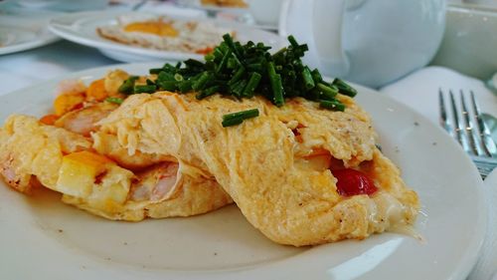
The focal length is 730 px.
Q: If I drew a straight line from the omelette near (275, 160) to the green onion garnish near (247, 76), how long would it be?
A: Approx. 2 inches.
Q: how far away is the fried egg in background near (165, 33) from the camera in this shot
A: Approx. 24 inches.
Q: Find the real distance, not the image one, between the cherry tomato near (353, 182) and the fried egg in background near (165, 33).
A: Approx. 12 inches.
